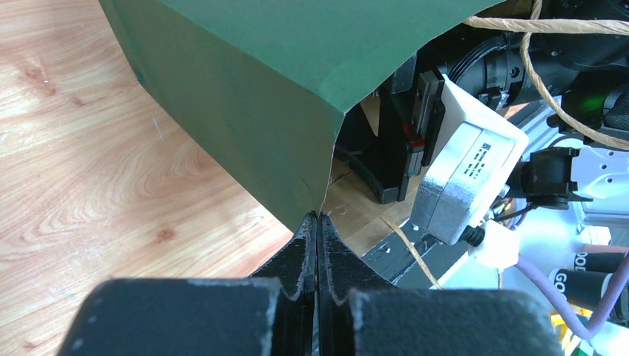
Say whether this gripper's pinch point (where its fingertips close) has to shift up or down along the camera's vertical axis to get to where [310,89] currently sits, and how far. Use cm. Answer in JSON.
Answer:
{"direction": "up", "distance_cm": 4.8}

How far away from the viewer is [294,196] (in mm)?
155

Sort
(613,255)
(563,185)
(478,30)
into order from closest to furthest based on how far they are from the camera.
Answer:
(478,30) → (563,185) → (613,255)

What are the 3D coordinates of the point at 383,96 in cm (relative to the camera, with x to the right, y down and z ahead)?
(4.0, -5.4, 20.6)

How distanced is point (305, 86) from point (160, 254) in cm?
27.4

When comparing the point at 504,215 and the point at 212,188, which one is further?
the point at 504,215

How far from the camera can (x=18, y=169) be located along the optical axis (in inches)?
10.27

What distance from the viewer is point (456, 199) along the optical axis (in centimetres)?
12.6

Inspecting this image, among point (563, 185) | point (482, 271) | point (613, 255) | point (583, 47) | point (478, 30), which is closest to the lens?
point (583, 47)

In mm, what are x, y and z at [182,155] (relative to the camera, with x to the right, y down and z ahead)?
(-140, -26, 324)

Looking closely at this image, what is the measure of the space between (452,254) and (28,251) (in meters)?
0.527

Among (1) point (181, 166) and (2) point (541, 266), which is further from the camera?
(2) point (541, 266)

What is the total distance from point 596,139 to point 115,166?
0.373 metres

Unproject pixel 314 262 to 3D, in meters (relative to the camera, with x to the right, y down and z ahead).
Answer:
(-0.002, 0.023, 0.091)

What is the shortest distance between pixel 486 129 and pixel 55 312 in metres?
0.353

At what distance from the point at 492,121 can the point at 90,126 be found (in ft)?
1.047

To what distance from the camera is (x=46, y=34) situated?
0.892 ft

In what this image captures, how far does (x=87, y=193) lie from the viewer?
283 millimetres

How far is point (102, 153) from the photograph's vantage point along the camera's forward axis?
290 millimetres

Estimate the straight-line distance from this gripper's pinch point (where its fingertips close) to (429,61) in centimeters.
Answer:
9.9

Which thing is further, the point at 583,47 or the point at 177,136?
the point at 177,136

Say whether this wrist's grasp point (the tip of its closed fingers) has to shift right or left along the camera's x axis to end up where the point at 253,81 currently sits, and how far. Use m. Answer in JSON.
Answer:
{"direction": "left", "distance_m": 0.026}

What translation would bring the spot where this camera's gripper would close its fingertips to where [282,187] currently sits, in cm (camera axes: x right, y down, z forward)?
(-1.7, -1.4, 1.1)

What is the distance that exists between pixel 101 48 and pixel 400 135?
28.5 centimetres

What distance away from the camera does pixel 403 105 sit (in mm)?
192

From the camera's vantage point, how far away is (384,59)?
4.32 inches

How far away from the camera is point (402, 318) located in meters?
0.032
